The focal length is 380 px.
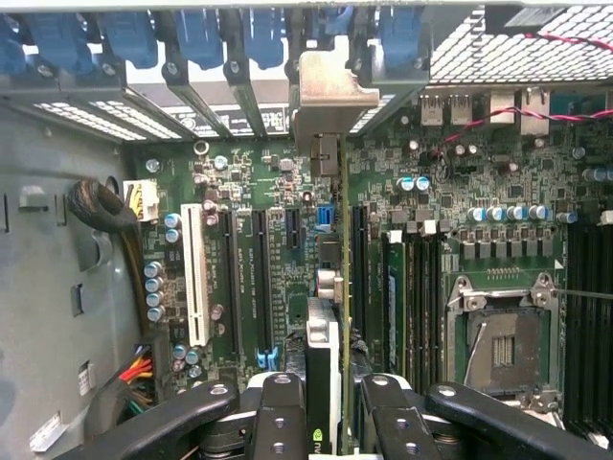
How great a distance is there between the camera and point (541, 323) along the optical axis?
248 mm

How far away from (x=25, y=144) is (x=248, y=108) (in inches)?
3.47

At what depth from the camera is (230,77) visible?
125 mm

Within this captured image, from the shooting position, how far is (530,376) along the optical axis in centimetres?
25.1

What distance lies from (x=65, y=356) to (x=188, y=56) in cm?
14.1

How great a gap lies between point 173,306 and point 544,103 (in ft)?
0.817

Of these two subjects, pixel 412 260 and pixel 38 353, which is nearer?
pixel 38 353

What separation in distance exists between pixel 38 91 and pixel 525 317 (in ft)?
0.930

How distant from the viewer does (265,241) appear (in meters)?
0.231

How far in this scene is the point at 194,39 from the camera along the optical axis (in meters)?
0.109

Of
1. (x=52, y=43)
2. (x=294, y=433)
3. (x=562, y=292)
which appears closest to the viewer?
(x=294, y=433)

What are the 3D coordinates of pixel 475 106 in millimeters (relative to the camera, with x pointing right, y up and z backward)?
(101, 76, -223)

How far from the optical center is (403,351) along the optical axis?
0.221 metres

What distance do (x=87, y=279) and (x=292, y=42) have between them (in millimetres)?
149

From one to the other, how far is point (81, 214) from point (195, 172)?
7.8cm

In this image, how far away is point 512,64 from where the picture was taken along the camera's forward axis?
0.172 m

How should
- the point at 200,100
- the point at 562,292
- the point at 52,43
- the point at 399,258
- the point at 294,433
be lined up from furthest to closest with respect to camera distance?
the point at 562,292 → the point at 399,258 → the point at 200,100 → the point at 52,43 → the point at 294,433

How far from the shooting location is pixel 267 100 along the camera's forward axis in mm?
233

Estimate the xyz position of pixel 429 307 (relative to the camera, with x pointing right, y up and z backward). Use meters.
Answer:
(0.080, -0.047, -0.243)

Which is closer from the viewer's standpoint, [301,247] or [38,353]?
[38,353]

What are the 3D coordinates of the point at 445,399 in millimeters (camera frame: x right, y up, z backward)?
(36, -42, -96)

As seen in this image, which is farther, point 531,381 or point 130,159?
point 531,381

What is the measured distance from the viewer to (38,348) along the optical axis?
0.489 ft
